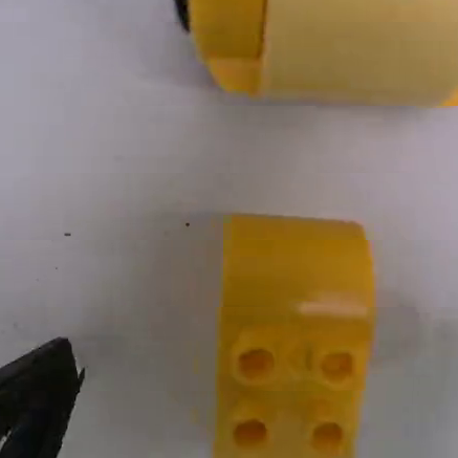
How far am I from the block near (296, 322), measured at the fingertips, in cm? 2.1 cm.
